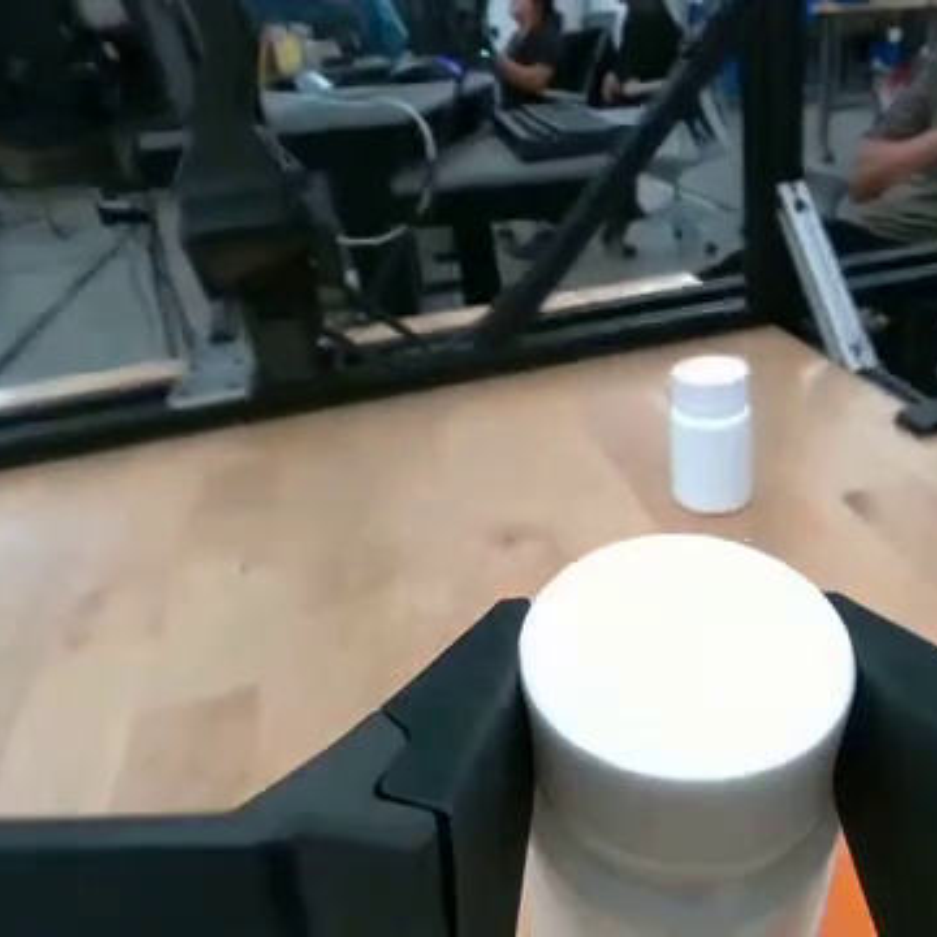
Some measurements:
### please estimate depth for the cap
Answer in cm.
8.4 centimeters

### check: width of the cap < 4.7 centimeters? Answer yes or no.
yes

